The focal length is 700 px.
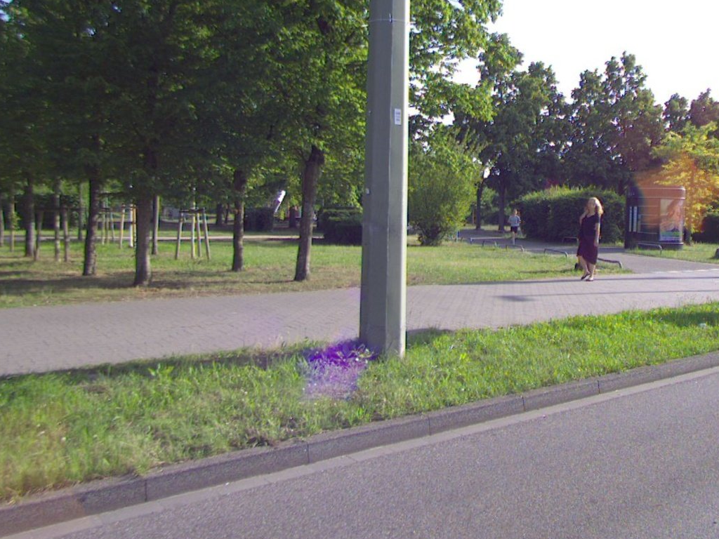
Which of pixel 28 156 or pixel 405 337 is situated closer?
pixel 405 337

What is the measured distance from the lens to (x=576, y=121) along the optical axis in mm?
57145

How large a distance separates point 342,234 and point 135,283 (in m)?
17.7

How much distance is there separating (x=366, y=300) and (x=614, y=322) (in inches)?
142

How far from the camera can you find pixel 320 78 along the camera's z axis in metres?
12.5

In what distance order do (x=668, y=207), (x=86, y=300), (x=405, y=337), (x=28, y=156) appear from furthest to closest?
1. (x=668, y=207)
2. (x=28, y=156)
3. (x=86, y=300)
4. (x=405, y=337)

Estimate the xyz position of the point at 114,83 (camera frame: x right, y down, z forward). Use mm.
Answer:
(-3606, -2673, 10811)

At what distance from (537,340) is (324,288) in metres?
4.56

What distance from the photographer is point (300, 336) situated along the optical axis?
7.58 meters

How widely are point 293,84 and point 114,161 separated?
3.44 metres

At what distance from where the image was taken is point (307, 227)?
43.3 ft

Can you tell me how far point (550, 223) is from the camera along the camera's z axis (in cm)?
3465

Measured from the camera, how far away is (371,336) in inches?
266

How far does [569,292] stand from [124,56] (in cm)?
782

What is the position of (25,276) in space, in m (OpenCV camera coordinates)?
(-5.72, 0.10, 12.97)

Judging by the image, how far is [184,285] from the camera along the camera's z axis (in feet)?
38.8

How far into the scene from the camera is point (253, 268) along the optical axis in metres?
16.0

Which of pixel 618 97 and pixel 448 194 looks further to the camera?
pixel 618 97

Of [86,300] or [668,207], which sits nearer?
[86,300]

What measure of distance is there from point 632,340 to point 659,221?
22252 mm

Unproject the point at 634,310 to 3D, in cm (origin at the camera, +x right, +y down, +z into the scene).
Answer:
(385, 57, 941)

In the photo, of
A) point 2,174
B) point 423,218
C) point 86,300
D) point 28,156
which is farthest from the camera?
point 423,218

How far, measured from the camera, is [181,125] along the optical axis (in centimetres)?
1160
